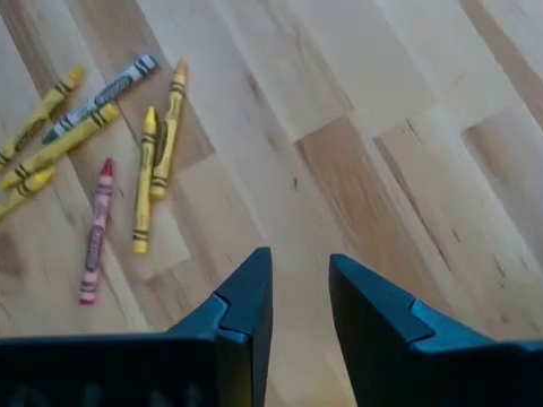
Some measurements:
Need to align with the yellow crayon located at (58,94): what's my horizontal and vertical correction in inches?
=> left: 6.0 inches, up: 1.5 inches
I need to line up with the red crayon located at (103,193). How far sideways in inches?
=> left: 4.7 inches
how far in front of the tool tip is the yellow crayon located at (58,94), along the approach
I need it in inches.
=> 6.0 inches
How far forward until the jaws are level with the red crayon located at (103,193) in inches?
=> 4.8 inches
